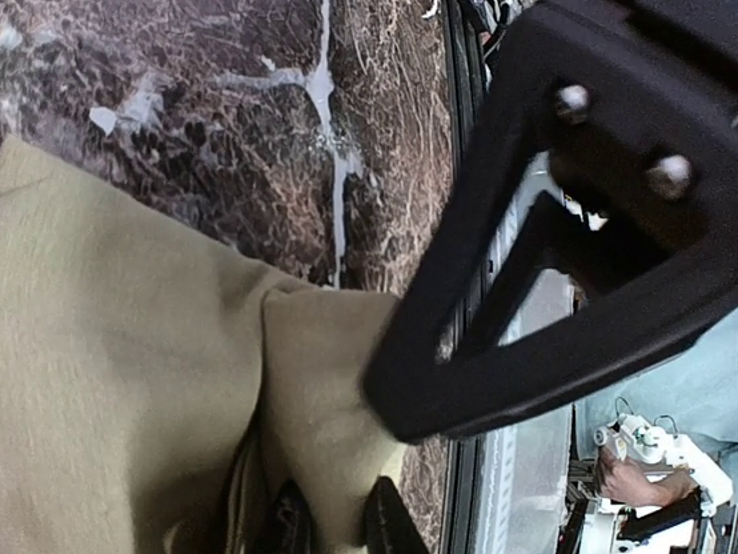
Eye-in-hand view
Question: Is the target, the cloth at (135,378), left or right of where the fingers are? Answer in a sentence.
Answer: Relative to the gripper, the cloth at (135,378) is on the left.

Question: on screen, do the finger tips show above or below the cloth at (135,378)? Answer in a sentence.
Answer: In the photo, the finger tips are below the cloth at (135,378).

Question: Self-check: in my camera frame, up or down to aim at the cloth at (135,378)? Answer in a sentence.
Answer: In the wrist camera image, pointing straight at the cloth at (135,378) requires the gripper to move up.

